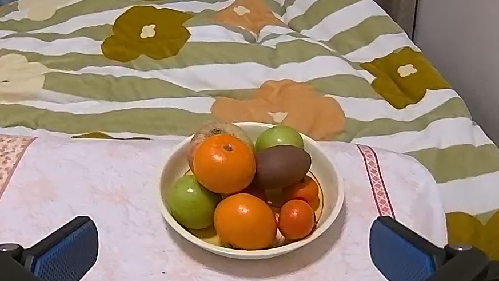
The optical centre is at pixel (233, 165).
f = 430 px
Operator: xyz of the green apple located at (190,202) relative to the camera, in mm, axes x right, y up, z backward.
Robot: -38, -77, -406
